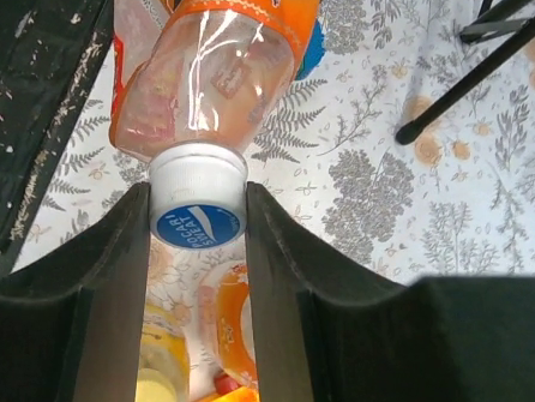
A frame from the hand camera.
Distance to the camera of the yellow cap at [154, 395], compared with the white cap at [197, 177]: farther.
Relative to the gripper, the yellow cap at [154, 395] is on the left.
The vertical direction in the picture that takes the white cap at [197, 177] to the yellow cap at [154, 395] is down.
